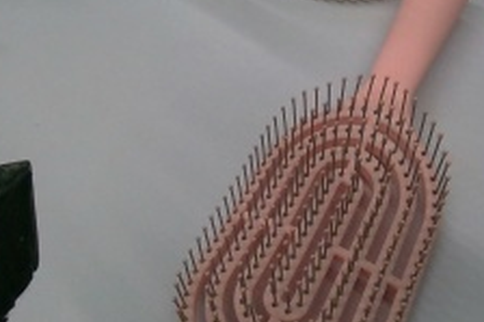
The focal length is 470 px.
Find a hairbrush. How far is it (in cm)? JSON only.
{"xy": [299, 275], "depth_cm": 15.9}
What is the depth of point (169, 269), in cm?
17.7
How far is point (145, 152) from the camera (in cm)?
21.4
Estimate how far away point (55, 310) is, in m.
0.173
